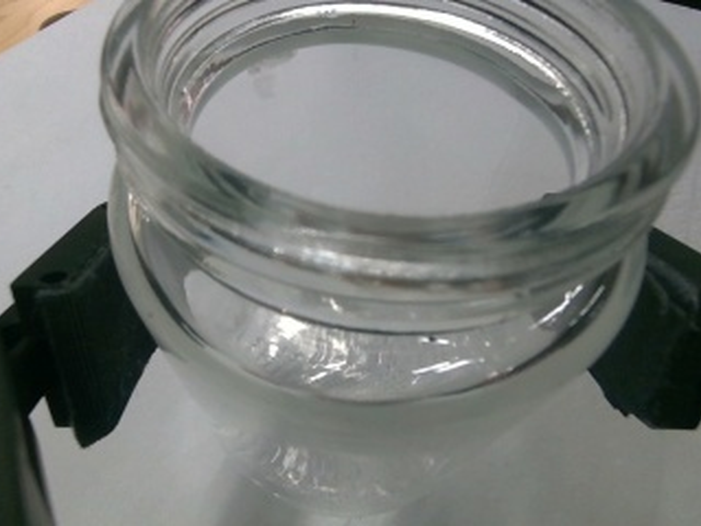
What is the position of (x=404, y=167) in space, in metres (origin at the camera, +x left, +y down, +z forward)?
(-0.028, -0.051, 0.255)

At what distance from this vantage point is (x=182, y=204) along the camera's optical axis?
92 mm

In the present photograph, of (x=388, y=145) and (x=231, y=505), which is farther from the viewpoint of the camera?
(x=388, y=145)

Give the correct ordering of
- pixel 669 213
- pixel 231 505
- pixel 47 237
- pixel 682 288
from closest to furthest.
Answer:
pixel 682 288
pixel 231 505
pixel 47 237
pixel 669 213

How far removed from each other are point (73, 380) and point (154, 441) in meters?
0.103

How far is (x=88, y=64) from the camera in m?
0.276

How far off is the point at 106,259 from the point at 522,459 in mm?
158

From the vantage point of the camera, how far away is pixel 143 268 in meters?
0.081

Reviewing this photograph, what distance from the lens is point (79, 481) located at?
0.503 feet

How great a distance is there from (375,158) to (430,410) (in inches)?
7.93

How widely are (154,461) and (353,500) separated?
0.069 meters

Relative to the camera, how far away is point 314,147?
25.7cm

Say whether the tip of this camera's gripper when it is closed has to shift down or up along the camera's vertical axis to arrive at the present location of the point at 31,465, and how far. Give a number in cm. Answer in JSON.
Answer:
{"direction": "down", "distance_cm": 2.8}

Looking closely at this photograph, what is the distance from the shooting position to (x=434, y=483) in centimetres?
16.5

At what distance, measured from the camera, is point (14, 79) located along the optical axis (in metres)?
0.263

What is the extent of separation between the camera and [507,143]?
10.71 inches

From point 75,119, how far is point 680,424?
0.284 meters

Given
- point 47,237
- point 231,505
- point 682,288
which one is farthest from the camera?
point 47,237

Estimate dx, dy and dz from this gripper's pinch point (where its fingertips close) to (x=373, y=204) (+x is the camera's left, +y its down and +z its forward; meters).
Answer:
(-0.013, -0.025, 0.132)

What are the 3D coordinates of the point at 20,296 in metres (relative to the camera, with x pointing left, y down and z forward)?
(0.050, 0.005, 0.069)

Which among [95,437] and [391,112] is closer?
[95,437]

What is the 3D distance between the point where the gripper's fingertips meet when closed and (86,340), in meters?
0.056

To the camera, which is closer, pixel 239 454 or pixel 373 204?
pixel 239 454

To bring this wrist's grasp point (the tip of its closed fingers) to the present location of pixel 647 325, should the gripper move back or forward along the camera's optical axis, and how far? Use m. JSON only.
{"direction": "back", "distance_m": 0.027}

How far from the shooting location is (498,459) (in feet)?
0.568

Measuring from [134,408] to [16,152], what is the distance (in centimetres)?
15.7

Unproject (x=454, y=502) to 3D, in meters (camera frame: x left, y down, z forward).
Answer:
(-0.035, 0.082, 0.163)
